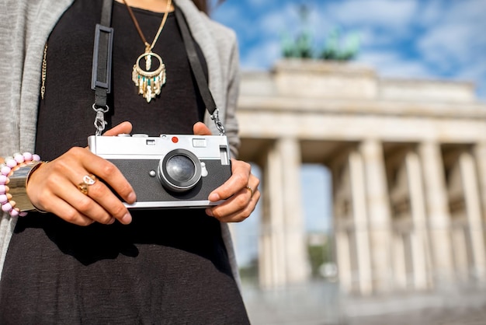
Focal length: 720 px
Is the gold bracelet @ (22, 186) farther from the camera than the beaded pendant @ (149, 76)? Answer in JSON. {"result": false}
Compute the depth of the camera lens @ (179, 170) in camera coordinates. Use centimeters. Answer in JSON. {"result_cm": 70.9}
In this picture, how far from the camera is the point at (160, 225) (centimeters)? Answer in JSON. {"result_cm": 75.8}
How much distance lies between the beaded pendant @ (149, 76) and the camera lens @ (179, 170), point to point (centimeters)? Answer in JSON. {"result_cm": 16.7}
please estimate depth for the vintage film camera @ (168, 167)
Use centimeters. Answer in JSON. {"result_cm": 70.8}
Is the point at (133, 47) more in the foreground than the point at (119, 200)? Answer in JSON. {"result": false}
How far apart, point to point, are the vintage film camera @ (168, 167) and the gold bracelet @ (22, 186) (centimeters)? Answer in JSON. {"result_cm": 14.6}
